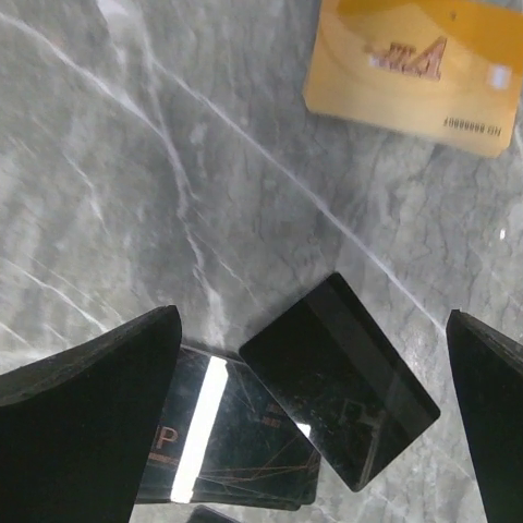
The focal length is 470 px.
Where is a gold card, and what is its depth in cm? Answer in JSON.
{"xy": [417, 65], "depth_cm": 18.5}
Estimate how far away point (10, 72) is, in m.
0.175
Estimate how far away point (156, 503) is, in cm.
20.6
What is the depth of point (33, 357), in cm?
19.1
